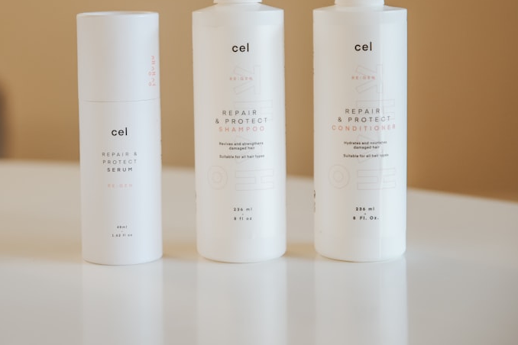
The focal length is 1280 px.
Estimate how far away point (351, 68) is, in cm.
69.5
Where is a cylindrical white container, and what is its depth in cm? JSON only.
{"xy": [238, 124], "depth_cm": 70.0}
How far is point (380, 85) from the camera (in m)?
0.69
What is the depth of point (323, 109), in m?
0.71
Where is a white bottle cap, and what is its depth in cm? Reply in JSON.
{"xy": [118, 56], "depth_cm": 69.6}
